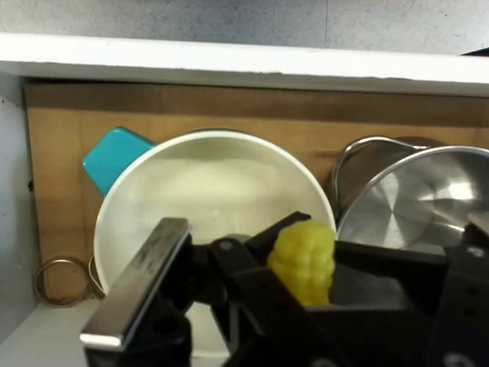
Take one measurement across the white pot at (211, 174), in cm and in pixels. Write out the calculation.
Real size ≈ 11.0 cm
Edges: (96, 227), (307, 169)
Apparent size = √((307 - 96)² + (227 - 169)²) = 219 px
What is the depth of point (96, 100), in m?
0.234
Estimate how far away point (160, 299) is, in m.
0.102
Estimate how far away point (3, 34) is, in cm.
15.8
